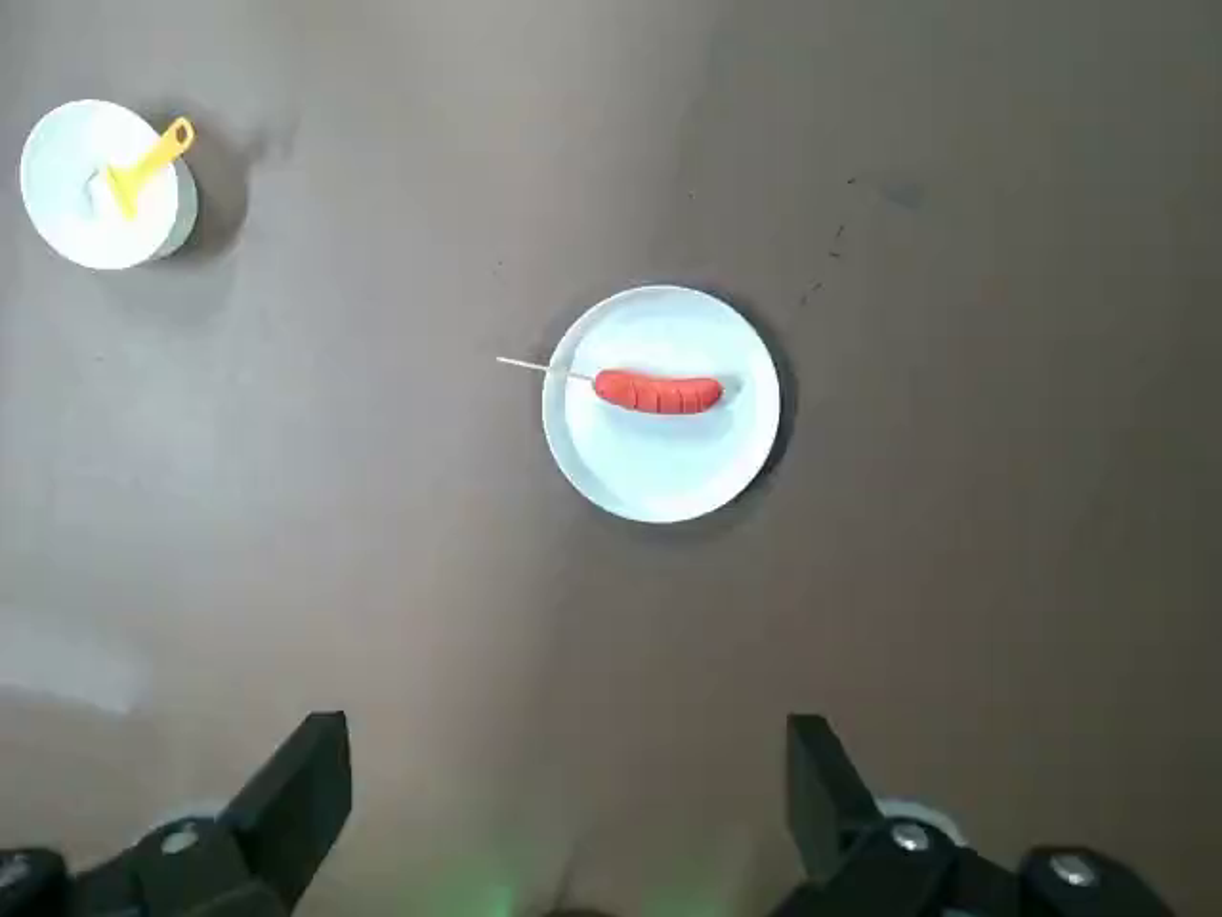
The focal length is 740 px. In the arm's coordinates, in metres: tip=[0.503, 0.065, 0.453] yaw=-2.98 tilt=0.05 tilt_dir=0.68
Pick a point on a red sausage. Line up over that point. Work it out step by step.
Red sausage: at (631, 390)
Going straight down, the gripper lands at: (630, 451)
Offset right in the picture ~ 0.002 m
Offset up in the picture ~ 0.049 m
Picture right, in the arm's axes = (cos(yaw), sin(yaw)) = (cos(-2.98), sin(-2.98)) = (-0.987, -0.161)
Picture up, in the arm's axes = (-sin(yaw), cos(yaw)) = (0.161, -0.987)
Move = offset right * picture right + offset up * picture up = 0.002 * (-0.987, -0.161) + 0.049 * (0.161, -0.987) = (0.006, -0.049) m
Target = tip + move = (0.503, 0.065) + (0.006, -0.049) = (0.509, 0.016) m
Length of the move = sqrt(0.006**2 + (-0.049)**2) = 0.049 m
Lined up before moving (within 0.02 m)? 0.049 >= 0.02, so no
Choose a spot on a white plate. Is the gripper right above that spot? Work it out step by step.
White plate: at (646, 467)
Going straight down, the gripper lands at: (630, 451)
Offset right in the picture ~ 0.013 m
Offset up in the picture ~ -0.013 m
Picture right, in the arm's axes = (cos(yaw), sin(yaw)) = (cos(-2.98), sin(-2.98)) = (-0.987, -0.161)
Picture up, in the arm's axes = (-sin(yaw), cos(yaw)) = (0.161, -0.987)
Move = offset right * picture right + offset up * picture up = 0.013 * (-0.987, -0.161) + (-0.013) * (0.161, -0.987) = (-0.015, 0.011) m
Target = tip + move = (0.503, 0.065) + (-0.015, 0.011) = (0.488, 0.076) m
Length of the move = sqrt((-0.015)**2 + 0.011**2) = 0.019 m
Lined up (within 0.02 m)? 0.019 < 0.02, so yes
